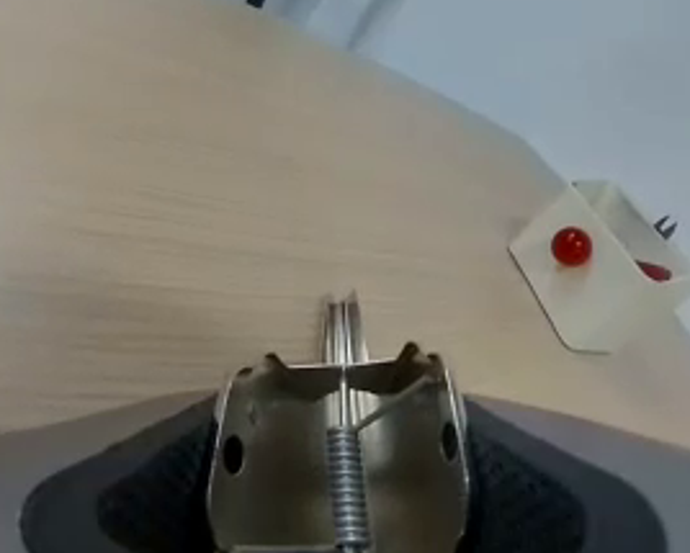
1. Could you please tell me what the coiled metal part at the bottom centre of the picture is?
A spring
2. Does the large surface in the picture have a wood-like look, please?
Yes, it has a light, wood-grain look.
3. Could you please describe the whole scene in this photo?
A metal gripper with a coiled spring and dark, textured sides reaches in from the bottom of the view, over a light wood-grain surface. Off to the right is a white, angular holder with a shiny red ball-shaped piece on or against it and other small items partly visible behind. The background beyond the surface is pale and plain.
4. Please report the distance between the lens and the white box at pixel x=603, y=263. Tell me briefly.
About 27.0 cm.
